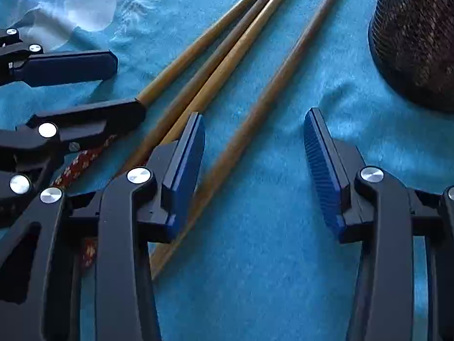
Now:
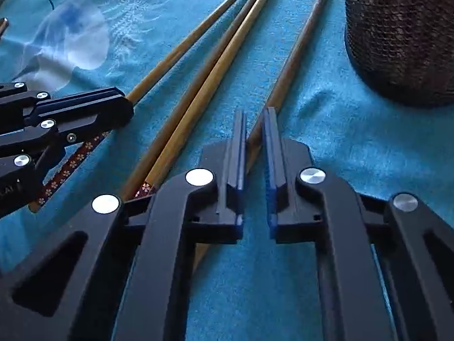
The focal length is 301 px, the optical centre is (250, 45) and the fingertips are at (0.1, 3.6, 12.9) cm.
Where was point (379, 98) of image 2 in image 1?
[398, 97]
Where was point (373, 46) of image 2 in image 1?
[403, 46]
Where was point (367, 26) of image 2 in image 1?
[399, 26]
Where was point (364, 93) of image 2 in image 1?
[385, 90]
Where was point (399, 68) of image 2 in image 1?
[426, 70]
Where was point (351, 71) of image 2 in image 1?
[373, 68]
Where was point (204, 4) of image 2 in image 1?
out of view
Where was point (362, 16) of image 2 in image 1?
[392, 16]
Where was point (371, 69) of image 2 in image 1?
[396, 68]
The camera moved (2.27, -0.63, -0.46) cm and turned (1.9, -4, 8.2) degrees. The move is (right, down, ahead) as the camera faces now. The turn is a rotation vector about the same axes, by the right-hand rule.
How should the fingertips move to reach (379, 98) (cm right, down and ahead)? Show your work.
Same point in image 1: (398, 97)
Lens distortion: too large to triangulate
Depth by eye ≈ 12.5 cm
Right of the camera ≈ 5.8 cm
Down from the camera ≈ 2.4 cm
Offset = (right, down, depth) - fingertips = (5.8, 2.4, 12.5) - (0.1, 3.6, 12.9) = (5.7, -1.2, -0.4) cm
Between the fingers? no
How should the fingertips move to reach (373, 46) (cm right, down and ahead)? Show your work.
Same point in image 1: (403, 46)
Lens distortion: too large to triangulate
Depth by eye ≈ 11.6 cm
Right of the camera ≈ 5.0 cm
Down from the camera ≈ 0.0 cm
Offset = (right, down, depth) - fingertips = (5.0, 0.0, 11.6) - (0.1, 3.6, 12.9) = (4.9, -3.6, -1.3) cm
Between the fingers? no
